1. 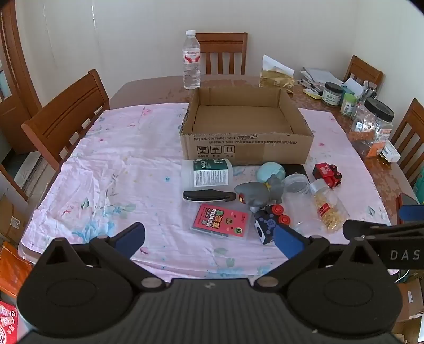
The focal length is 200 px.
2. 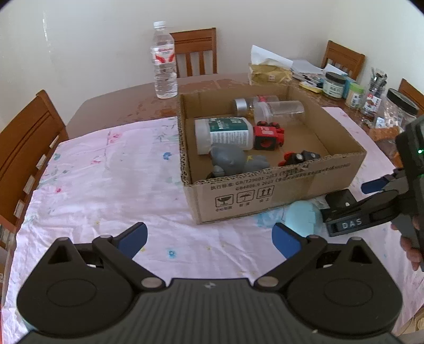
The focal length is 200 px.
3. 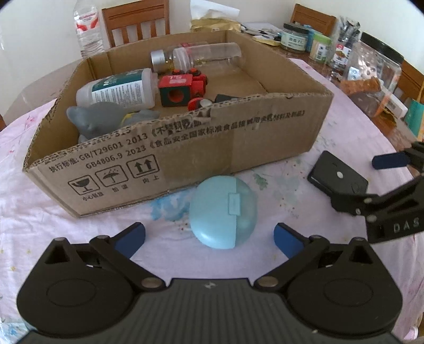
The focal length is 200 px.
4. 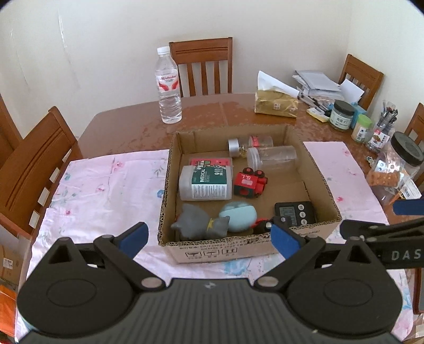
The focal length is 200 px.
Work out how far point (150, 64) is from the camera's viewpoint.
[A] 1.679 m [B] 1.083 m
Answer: B
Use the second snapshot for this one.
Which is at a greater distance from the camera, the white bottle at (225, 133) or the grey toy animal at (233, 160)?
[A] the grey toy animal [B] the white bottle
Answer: B
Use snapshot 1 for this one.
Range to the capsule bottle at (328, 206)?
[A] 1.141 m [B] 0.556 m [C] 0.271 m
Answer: C
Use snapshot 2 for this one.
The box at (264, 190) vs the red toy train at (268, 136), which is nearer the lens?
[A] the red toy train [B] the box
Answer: B
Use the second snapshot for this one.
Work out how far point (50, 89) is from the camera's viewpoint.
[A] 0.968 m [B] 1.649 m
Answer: A
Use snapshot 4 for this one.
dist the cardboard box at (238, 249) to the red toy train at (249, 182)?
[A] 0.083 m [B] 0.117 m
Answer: B
